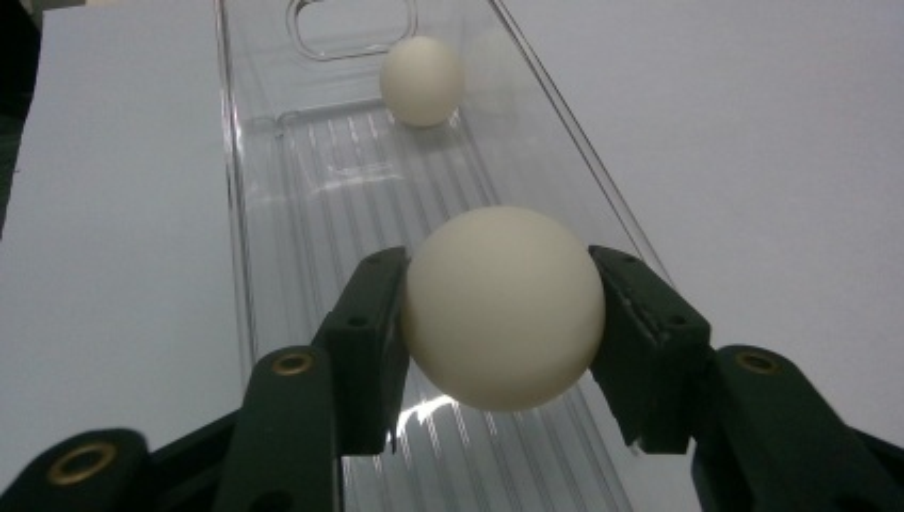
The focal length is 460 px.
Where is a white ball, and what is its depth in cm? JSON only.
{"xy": [510, 355], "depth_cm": 7.9}
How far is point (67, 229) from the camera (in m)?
0.195
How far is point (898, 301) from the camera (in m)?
0.194
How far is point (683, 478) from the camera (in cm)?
15.3
